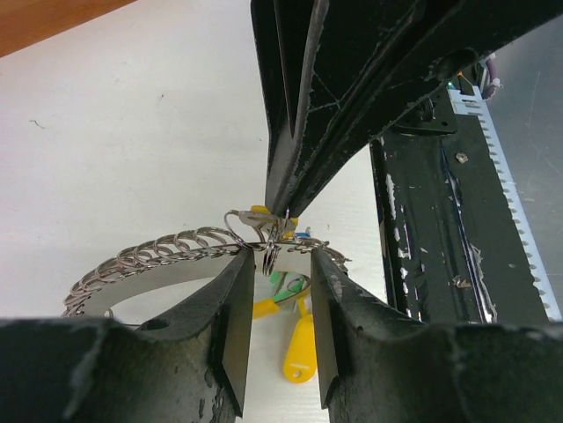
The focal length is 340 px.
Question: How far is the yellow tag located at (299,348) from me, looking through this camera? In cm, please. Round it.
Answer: 22 cm, roughly.

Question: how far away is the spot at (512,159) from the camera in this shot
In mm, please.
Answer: Around 341 mm.

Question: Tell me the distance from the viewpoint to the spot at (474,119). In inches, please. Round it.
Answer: Estimated at 14 in.

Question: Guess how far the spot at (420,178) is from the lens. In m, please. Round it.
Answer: Estimated at 0.32 m.

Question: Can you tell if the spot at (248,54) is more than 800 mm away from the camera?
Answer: no

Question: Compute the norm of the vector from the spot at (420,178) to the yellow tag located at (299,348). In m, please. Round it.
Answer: Around 0.19 m, point to point.

